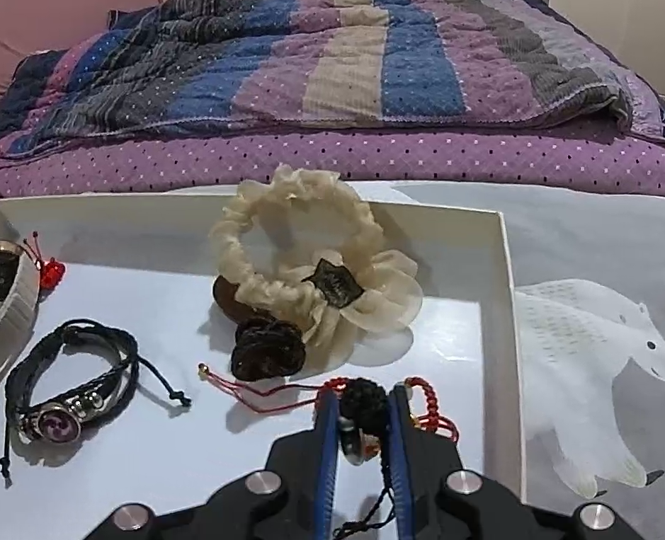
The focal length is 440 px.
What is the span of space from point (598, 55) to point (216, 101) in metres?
1.068

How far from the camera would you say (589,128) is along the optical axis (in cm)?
76.3

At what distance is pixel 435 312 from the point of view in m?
0.188

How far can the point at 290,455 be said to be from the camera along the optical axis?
84mm

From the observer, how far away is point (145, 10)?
164.9 cm

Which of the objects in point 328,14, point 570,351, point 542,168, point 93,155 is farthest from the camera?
point 328,14

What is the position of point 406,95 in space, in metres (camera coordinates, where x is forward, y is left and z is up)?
(0.818, -0.145, 0.351)

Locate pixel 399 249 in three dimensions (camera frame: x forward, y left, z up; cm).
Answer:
(19.2, -2.9, 0.9)

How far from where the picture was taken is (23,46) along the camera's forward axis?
1.308 m

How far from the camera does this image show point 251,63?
1.058m

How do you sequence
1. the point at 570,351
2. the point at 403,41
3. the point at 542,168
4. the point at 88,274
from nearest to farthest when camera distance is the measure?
the point at 570,351 < the point at 88,274 < the point at 542,168 < the point at 403,41

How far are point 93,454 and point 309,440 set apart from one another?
122mm

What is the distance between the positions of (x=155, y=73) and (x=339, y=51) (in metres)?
0.557

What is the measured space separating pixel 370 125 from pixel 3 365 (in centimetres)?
75.9

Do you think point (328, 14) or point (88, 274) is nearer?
point (88, 274)

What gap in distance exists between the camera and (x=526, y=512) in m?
0.060

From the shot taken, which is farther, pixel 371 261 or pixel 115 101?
pixel 115 101

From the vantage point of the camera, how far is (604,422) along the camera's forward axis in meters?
0.139

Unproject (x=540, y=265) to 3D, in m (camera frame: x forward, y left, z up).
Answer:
(0.199, -0.103, 0.003)

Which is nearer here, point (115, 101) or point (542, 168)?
point (542, 168)

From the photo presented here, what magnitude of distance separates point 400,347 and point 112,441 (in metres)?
0.128

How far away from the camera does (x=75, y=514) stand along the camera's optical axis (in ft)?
0.435

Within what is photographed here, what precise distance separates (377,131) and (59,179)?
0.766m
